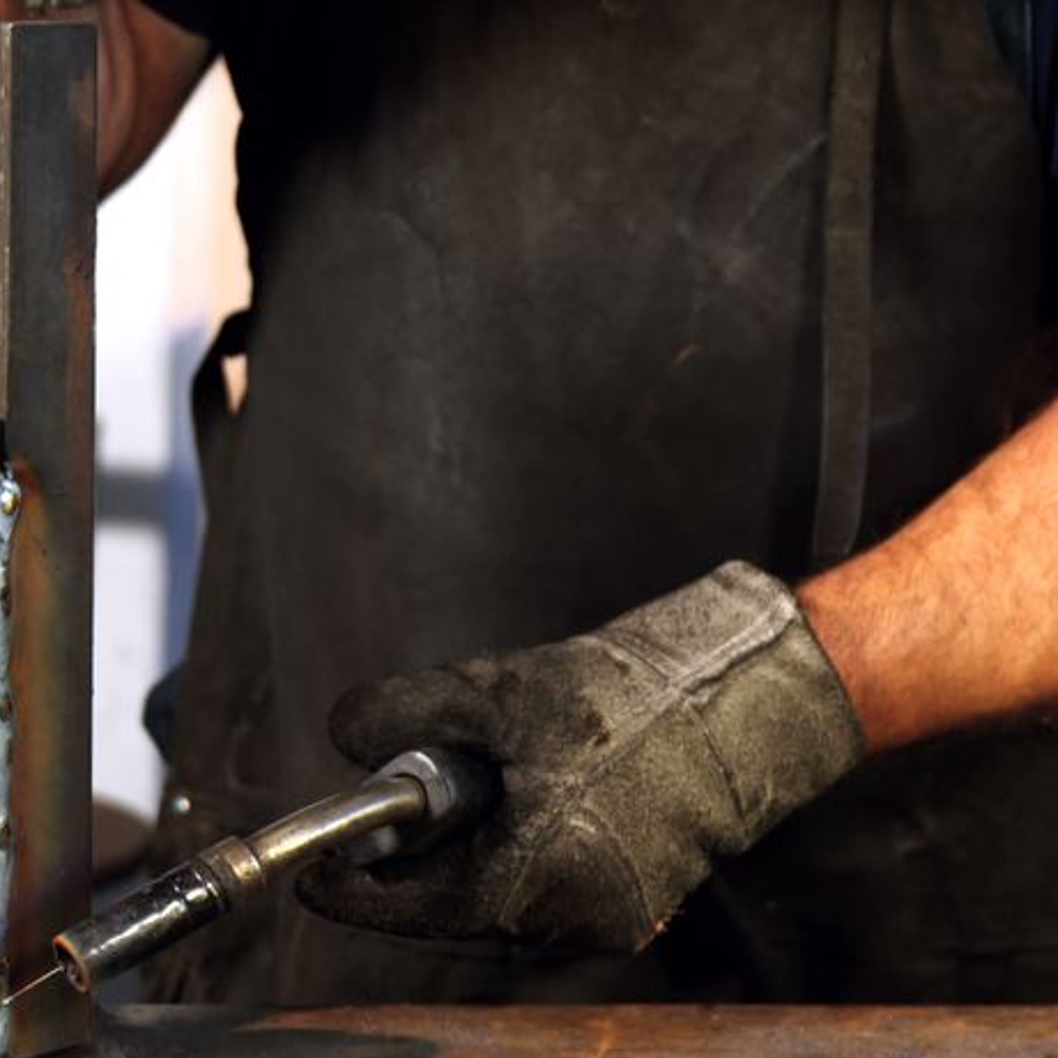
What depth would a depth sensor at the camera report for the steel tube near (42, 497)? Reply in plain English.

Close to 1.33 meters.

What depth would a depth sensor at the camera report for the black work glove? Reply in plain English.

Close to 1.42 meters.

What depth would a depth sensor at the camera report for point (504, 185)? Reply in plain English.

Close to 1.64 meters.

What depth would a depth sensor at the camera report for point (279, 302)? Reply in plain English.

Close to 1.72 meters.

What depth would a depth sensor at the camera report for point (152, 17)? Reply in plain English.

Close to 1.70 meters.

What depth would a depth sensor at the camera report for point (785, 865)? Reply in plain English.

Close to 1.68 meters.

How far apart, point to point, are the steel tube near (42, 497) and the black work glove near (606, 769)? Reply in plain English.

That's roughly 0.22 meters.

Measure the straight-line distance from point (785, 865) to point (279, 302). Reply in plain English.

The distance is about 0.32 meters.

